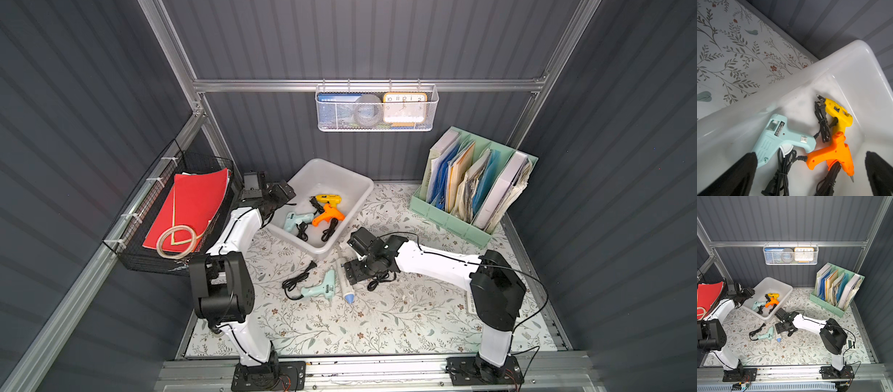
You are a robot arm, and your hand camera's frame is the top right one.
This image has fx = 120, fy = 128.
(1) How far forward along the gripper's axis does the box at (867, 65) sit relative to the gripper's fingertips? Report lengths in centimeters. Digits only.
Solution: 22.0
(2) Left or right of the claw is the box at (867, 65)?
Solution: right
